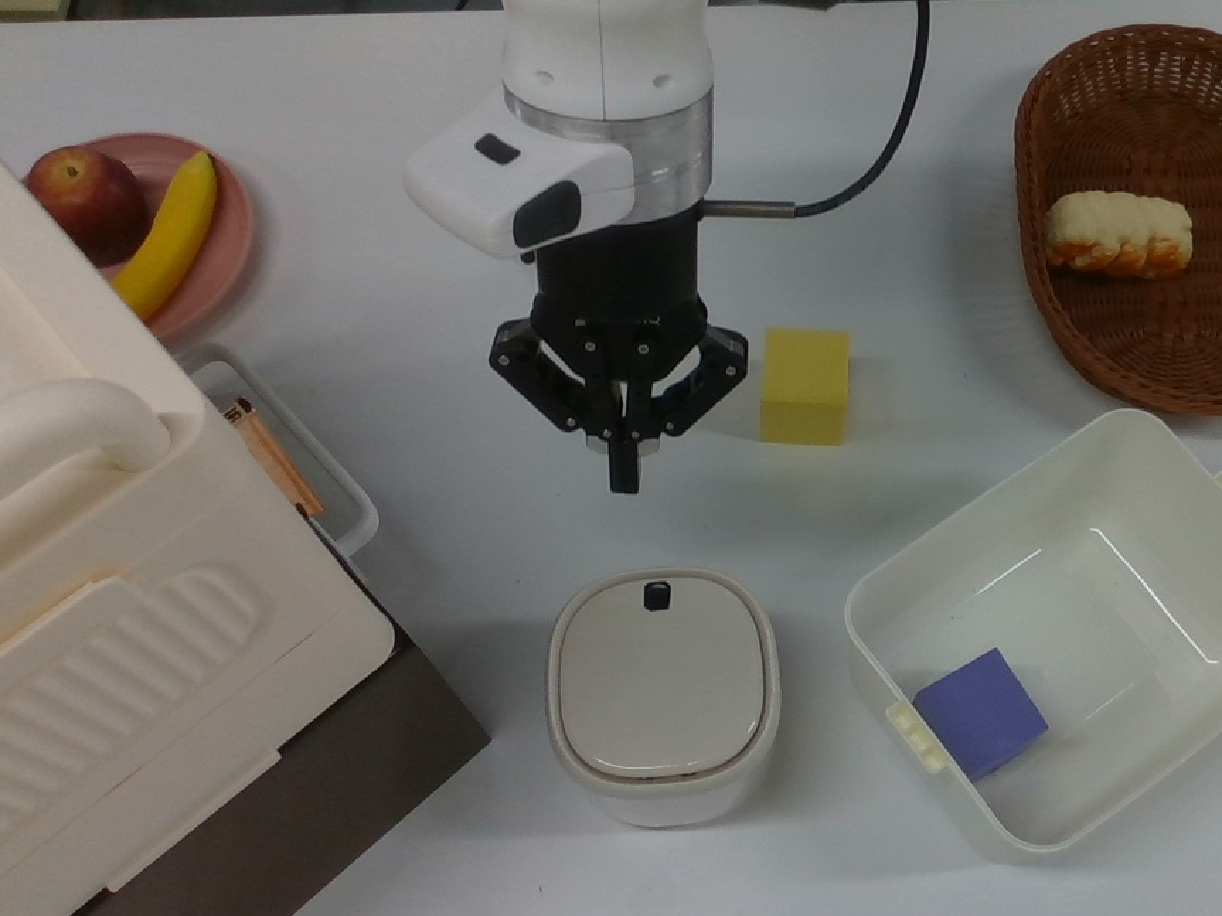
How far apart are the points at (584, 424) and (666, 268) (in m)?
0.120
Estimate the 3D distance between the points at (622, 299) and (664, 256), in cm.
2.7
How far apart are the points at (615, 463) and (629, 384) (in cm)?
5.9
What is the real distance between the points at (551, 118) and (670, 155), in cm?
5.0
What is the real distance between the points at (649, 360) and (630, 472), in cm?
8.2
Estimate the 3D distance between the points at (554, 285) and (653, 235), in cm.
5.4
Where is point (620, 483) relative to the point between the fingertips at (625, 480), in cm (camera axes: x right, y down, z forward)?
-0.1, 0.1, -0.7
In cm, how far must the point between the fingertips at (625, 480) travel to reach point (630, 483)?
1.4
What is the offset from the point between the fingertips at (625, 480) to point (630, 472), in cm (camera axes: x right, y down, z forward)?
0.6, -0.5, -1.9
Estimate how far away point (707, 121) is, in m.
0.528
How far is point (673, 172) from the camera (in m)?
0.522
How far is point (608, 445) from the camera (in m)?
0.657
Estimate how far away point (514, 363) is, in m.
0.615
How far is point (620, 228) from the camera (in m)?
0.555
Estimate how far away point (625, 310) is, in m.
0.564
